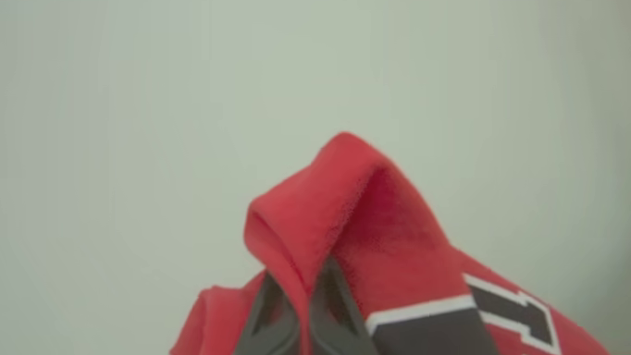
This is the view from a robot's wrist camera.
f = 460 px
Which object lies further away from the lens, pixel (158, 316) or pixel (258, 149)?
pixel (258, 149)
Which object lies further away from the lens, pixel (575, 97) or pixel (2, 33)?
pixel (575, 97)
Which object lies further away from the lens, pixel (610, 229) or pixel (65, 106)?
pixel (610, 229)
